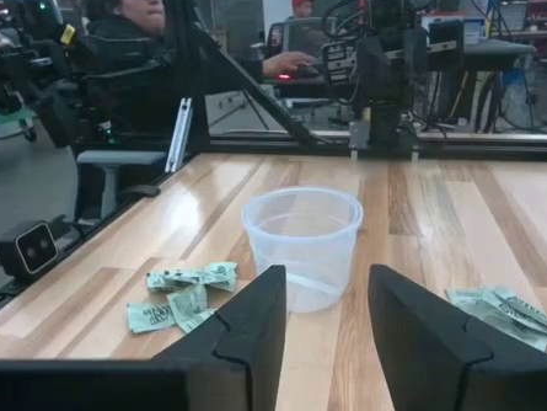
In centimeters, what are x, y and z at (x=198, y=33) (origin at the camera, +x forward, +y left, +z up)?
(72.0, 13.3, 30.7)

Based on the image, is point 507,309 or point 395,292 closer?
point 395,292

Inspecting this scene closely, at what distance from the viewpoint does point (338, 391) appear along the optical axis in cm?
27.9

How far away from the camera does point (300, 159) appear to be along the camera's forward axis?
748 mm

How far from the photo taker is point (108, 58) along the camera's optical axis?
33.87 inches

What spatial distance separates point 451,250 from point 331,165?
315 millimetres

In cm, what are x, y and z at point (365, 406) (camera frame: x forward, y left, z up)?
(26.6, -6.3, -13.7)

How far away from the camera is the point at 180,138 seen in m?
0.755

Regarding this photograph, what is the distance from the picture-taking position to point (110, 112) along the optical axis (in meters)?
0.862

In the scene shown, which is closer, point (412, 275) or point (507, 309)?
point (507, 309)

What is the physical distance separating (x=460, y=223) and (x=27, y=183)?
3098 millimetres

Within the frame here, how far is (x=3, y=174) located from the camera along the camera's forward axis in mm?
3094

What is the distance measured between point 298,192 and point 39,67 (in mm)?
551

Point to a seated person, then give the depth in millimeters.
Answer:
[141, 49], 936 millimeters

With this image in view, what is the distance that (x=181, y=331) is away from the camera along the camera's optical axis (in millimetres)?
345

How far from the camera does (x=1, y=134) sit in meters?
4.011

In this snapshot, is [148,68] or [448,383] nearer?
[448,383]

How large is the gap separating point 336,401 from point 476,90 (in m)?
1.683
